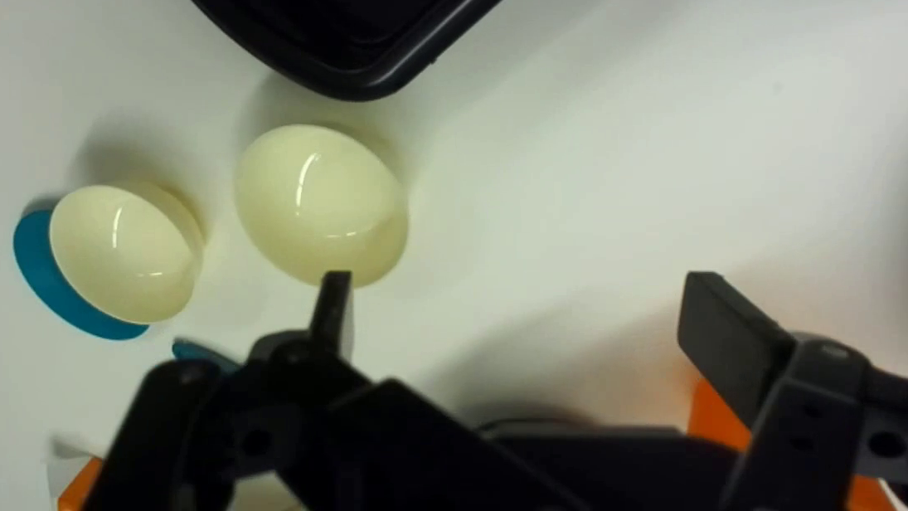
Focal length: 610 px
**distance from the black tray seen at x=360, y=70 to the larger-looking bowl seen at x=319, y=203? A rough figure will do. Spell it out.**
Three inches.

**Tell me the width of the larger-looking bowl in the real world. A rough figure will do. Spell it out.**
Three inches.

**Depth estimate for the larger-looking bowl, please. A rough figure will do. Spell it out.**
Twelve inches.

**If I'm looking through this camera, how far away is the black tray? A rough figure will do. Spell it out.**
Nine inches.

